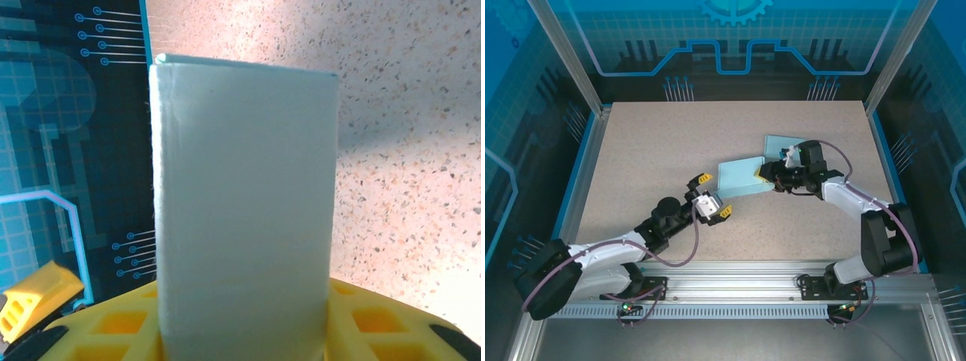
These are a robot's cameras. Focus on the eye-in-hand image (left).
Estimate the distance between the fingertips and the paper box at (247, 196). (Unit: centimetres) 4.4 cm
